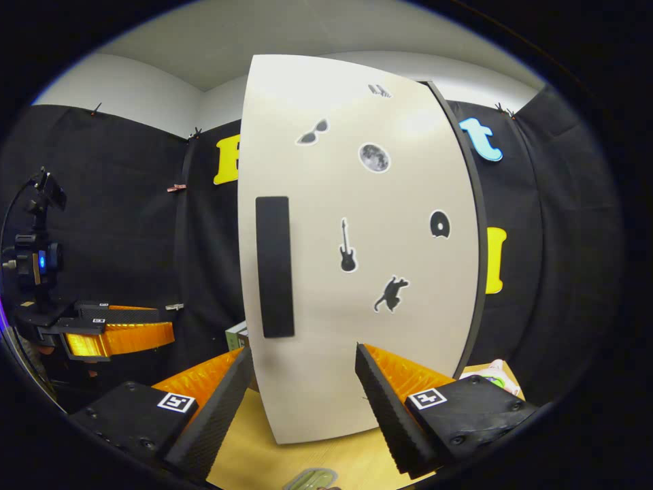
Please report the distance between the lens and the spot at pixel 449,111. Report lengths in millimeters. Approx. 313 millimeters.
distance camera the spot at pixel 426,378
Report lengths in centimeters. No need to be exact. Approx. 9 centimeters.
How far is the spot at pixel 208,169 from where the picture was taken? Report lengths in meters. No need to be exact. Approx. 1.02 meters.
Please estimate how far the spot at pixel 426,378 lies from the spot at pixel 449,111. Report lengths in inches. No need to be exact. Approx. 19 inches.
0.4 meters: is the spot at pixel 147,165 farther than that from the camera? Yes.
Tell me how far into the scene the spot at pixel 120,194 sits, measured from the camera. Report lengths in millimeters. Approx. 725 millimeters.
